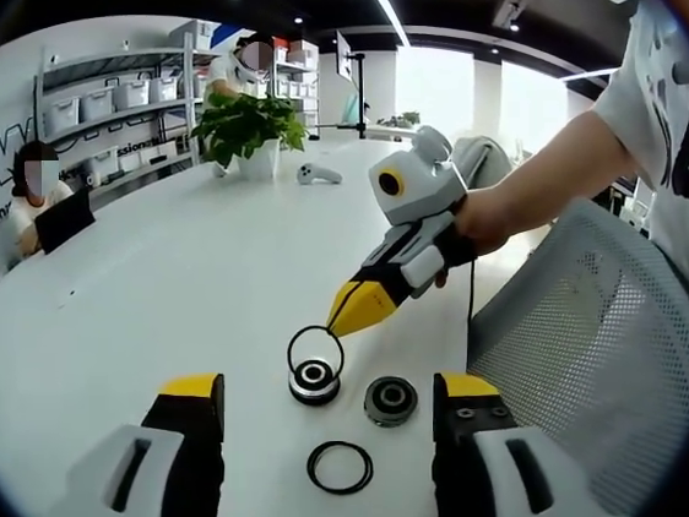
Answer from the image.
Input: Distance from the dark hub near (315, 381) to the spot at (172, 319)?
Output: Estimated: 20.4cm.
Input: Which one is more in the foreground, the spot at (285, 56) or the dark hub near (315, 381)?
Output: Going with the dark hub near (315, 381).
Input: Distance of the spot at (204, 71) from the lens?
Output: Roughly 207.9cm.
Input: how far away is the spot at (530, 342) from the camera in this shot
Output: 18.7cm or so.
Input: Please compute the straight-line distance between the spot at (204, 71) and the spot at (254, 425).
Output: Approximately 335.9cm.
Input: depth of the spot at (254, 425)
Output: I'd estimate 16.9cm.
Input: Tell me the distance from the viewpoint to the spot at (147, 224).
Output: Estimated at 50.7cm.
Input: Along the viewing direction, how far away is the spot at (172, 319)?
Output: Somewhere near 26.3cm.
